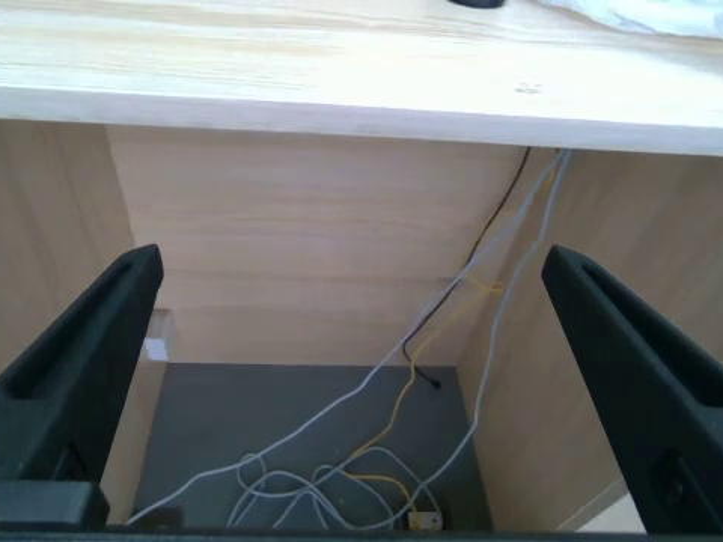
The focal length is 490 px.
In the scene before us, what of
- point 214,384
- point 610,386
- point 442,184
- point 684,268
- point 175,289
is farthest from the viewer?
point 214,384

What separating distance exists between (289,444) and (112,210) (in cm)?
61.9

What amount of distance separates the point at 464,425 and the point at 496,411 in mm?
140

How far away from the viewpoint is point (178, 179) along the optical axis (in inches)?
31.35

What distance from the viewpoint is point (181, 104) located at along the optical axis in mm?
267

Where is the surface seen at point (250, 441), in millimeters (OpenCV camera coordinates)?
(-242, 373, 1055)

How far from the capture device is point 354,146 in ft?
2.636

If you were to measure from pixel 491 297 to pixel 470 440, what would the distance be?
33.8 centimetres

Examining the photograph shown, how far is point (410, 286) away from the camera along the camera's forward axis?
1.039m

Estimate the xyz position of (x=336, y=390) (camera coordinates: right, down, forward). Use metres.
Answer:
(-0.061, 0.281, 1.154)

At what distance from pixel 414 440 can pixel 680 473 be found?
1.091m

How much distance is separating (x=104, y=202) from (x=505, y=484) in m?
0.903

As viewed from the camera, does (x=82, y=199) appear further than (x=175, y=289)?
No

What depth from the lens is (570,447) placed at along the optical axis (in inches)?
31.74

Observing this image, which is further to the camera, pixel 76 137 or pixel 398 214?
pixel 398 214

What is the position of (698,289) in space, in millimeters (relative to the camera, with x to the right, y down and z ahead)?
(377, 22, 588)

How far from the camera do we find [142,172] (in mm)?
777

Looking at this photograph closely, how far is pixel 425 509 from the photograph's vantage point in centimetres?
103.5

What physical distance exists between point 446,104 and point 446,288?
78.5 cm

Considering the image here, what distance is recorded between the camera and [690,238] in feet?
1.963

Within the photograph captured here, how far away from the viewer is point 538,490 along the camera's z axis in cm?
88.9

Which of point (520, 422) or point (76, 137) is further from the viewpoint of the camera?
point (520, 422)

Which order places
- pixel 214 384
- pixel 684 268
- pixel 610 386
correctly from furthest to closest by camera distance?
pixel 214 384 > pixel 684 268 > pixel 610 386
